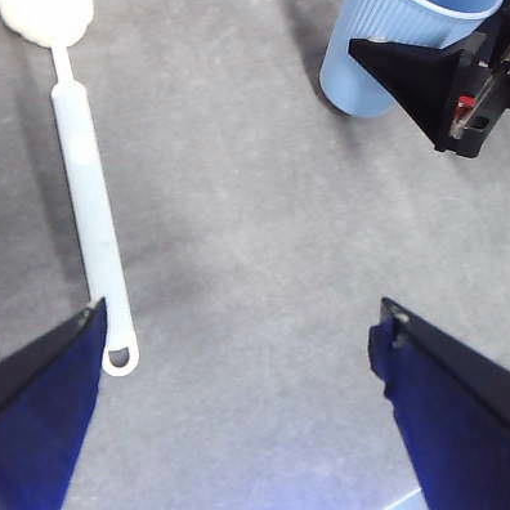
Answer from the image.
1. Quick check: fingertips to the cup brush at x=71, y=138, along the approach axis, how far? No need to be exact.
Approx. 8 inches
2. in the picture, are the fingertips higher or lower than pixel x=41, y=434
Higher
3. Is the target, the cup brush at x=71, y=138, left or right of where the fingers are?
Left
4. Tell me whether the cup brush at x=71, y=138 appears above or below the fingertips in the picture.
Above
